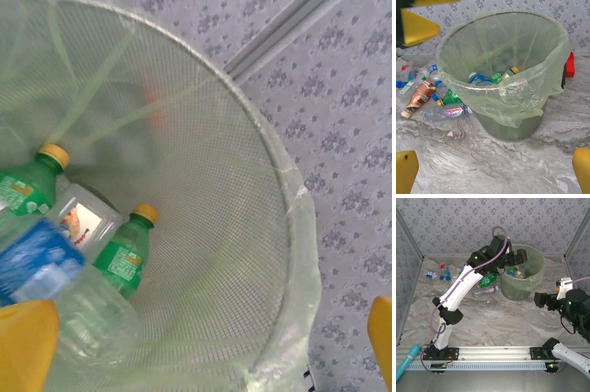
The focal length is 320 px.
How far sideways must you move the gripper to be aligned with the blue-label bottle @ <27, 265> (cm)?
left: 12.6
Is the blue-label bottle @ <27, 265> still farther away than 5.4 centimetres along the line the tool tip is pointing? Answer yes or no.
Yes
